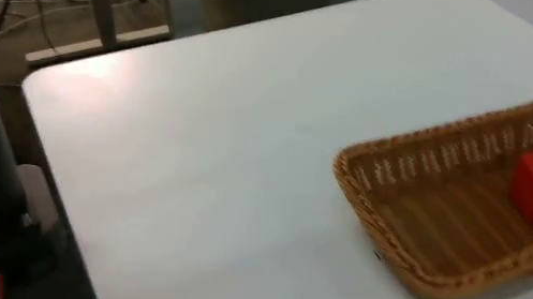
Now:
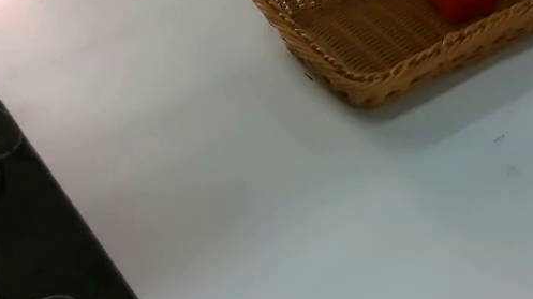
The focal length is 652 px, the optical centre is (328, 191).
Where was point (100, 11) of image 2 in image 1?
[187, 151]
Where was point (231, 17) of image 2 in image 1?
[310, 178]
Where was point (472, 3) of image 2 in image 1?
out of view
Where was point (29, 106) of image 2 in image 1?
[101, 243]
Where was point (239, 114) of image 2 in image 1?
[303, 287]
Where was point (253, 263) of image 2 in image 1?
out of view
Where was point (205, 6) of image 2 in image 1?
[287, 162]
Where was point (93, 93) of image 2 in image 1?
[164, 240]
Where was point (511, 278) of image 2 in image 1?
out of view
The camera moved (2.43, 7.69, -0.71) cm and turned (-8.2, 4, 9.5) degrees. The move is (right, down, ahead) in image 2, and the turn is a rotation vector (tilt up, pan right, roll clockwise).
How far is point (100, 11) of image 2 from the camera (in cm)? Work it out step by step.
Same point in image 1: (187, 151)
Lens distortion: small
Corrected for the turn = (187, 151) rotated by (8.2, -4, -9.5) degrees = (123, 83)
Disparity in y = 83 − 11 = 72 px
Pixels from centre = 83 − 191 = -108 px
Depth = (focal length × move down − pixels from centre × move ahead) ÷ disparity = (652 × 7.69 − (-108) × (-0.71)) ÷ 72 = (5013.88 − 76.68) ÷ 72 = 4937.2 ÷ 72 = 68.6 cm
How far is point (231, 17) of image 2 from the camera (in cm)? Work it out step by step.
Same point in image 1: (310, 178)
Lens distortion: small
Corrected for the turn = (310, 178) rotated by (8.2, -4, -9.5) degrees = (254, 91)
Disparity in y = 91 − 17 = 74 px
Pixels from centre = 91 − 191 = -100 px
Depth = (focal length × move down − pixels from centre × move ahead) ÷ disparity = (652 × 7.69 − (-100) × (-0.71)) ÷ 74 = (5013.88 − 71) ÷ 74 = 4942.88 ÷ 74 = 66.8 cm
